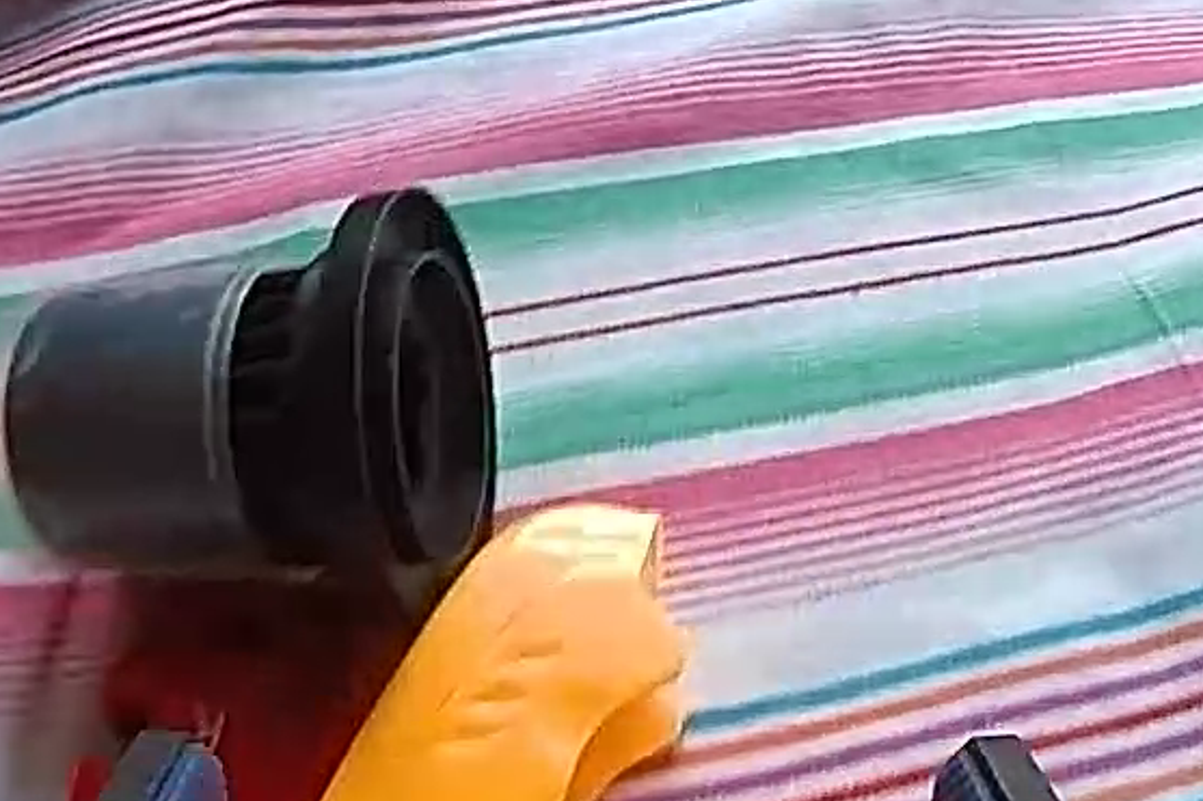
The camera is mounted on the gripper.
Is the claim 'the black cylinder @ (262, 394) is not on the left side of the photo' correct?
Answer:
no
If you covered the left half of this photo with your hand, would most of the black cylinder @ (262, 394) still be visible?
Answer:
no
